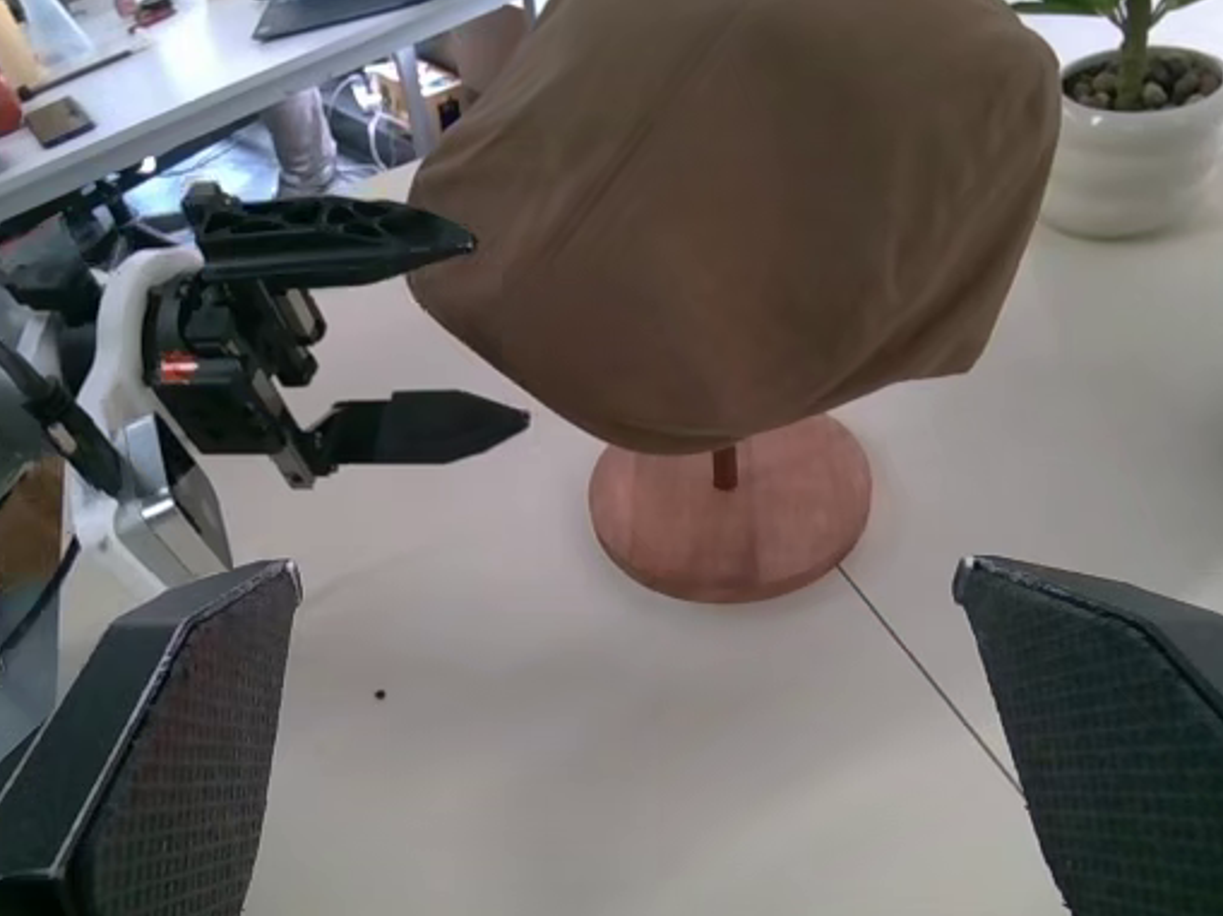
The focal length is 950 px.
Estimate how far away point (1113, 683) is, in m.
0.077
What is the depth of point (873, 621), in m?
0.421
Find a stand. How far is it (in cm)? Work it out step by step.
Pixel: (731, 506)
Edge pixels: (595, 537), (871, 495)
Size in pixels = √((871 - 595)² + (537 - 495)²) = 279 px
Real size ≈ 13.6 cm
Depth = focal length × real size / size in pixels = 950 × 13.6 / 279 = 46.3 cm
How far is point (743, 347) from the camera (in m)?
0.304
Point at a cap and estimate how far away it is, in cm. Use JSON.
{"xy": [765, 174], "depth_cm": 29.3}
